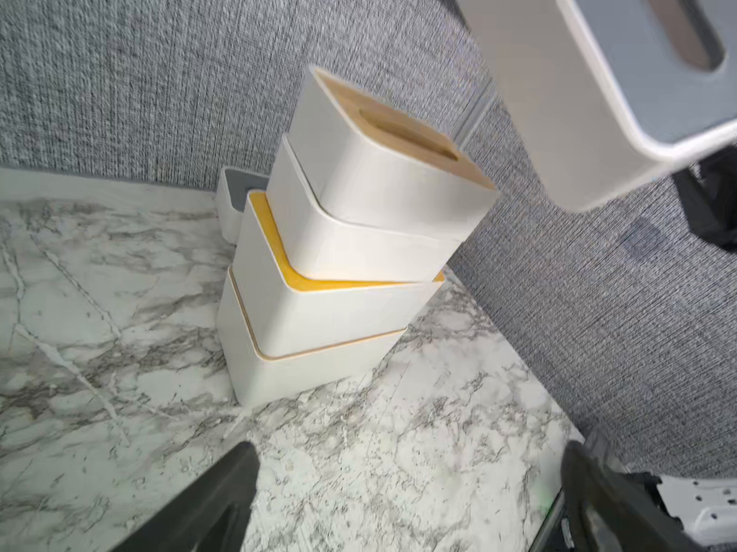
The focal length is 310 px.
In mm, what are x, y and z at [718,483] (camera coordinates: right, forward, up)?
(415, 314, -231)

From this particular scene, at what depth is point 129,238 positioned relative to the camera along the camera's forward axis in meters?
0.452

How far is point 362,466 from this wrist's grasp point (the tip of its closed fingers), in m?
0.326

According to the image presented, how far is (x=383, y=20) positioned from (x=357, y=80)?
104 mm

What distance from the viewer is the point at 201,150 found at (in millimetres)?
581

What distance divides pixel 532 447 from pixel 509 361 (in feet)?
0.594

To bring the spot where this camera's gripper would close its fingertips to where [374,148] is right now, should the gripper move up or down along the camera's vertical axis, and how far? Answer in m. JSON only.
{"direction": "up", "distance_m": 0.130}

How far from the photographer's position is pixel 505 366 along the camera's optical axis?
2.122 feet

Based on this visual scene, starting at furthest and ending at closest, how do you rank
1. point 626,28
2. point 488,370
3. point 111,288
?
point 488,370 → point 111,288 → point 626,28

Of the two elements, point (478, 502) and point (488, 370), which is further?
point (488, 370)

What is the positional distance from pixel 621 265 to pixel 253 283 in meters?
0.703

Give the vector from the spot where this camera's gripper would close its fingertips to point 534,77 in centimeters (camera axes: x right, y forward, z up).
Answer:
(7.7, 6.3, 15.1)

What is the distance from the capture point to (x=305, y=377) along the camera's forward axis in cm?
37.7

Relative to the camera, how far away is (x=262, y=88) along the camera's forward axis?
560mm

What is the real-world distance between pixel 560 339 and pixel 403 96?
649 millimetres

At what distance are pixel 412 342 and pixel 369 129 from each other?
1.364 ft

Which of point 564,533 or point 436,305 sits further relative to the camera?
point 436,305

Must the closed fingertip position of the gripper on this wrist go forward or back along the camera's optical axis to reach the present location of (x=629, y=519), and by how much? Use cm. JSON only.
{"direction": "back", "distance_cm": 3.6}

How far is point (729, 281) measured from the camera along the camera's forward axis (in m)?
0.477

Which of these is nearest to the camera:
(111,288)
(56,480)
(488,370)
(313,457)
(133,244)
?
(56,480)

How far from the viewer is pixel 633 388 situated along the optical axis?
0.592 meters

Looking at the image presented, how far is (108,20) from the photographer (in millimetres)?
430

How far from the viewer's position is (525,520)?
0.418 m

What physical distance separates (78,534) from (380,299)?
11.39 inches

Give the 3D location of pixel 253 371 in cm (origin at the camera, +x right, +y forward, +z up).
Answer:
(-11.2, 32.0, -9.0)

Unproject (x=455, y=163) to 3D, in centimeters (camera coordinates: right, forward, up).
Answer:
(8.2, 27.9, 9.6)

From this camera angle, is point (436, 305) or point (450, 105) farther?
point (450, 105)
